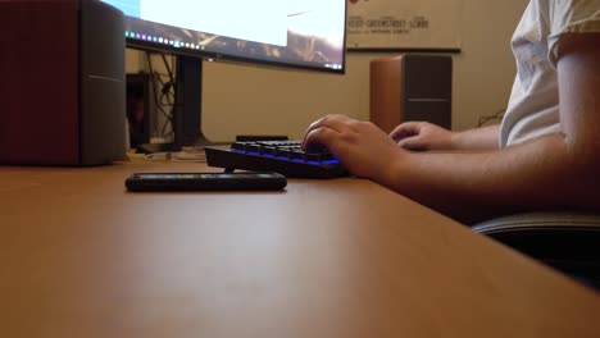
Query: Compare the monitor stand with the black keyboard at pixel [276, 159]: which one is closer to the camera?
Result: black keyboard
